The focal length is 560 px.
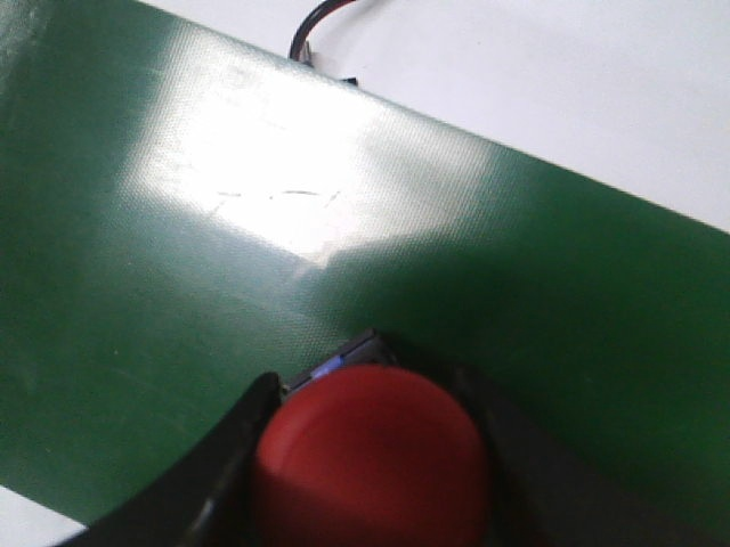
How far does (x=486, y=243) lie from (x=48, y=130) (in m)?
0.132

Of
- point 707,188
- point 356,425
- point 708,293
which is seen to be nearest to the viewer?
point 356,425

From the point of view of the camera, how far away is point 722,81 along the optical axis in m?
0.227

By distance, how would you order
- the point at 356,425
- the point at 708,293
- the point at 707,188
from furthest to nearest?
1. the point at 707,188
2. the point at 708,293
3. the point at 356,425

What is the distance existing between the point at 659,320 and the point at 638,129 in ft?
0.342

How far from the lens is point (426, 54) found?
233 mm

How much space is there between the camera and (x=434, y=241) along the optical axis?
16.0cm

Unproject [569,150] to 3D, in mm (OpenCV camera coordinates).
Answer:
(84, -44, 229)

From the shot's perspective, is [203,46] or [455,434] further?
[203,46]

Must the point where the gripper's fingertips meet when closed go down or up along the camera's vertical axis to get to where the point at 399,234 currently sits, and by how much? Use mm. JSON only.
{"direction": "up", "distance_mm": 39}

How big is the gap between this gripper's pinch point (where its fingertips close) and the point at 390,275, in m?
0.052

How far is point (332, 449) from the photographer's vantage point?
84 millimetres

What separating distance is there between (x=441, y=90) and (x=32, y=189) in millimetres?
153

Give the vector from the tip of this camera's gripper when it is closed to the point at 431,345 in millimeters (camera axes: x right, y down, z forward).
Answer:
(17, -8, 42)

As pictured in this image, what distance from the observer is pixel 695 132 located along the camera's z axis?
22.7 cm

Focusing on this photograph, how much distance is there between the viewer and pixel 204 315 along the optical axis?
163mm

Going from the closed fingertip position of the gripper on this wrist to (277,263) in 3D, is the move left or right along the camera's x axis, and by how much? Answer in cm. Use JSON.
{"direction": "left", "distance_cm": 2.7}

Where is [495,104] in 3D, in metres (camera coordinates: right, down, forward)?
(0.055, -0.064, 0.231)

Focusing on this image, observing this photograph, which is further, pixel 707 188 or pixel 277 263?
pixel 707 188

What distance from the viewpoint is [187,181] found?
0.164 metres

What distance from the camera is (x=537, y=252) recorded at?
15.8 cm

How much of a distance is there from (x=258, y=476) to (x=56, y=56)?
0.144 meters

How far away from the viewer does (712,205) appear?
22.5cm

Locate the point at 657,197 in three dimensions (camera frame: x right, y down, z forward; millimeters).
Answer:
(118, -25, 226)

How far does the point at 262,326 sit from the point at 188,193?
4.4cm

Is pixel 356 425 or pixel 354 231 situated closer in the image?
pixel 356 425

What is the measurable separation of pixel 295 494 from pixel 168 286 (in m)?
0.097
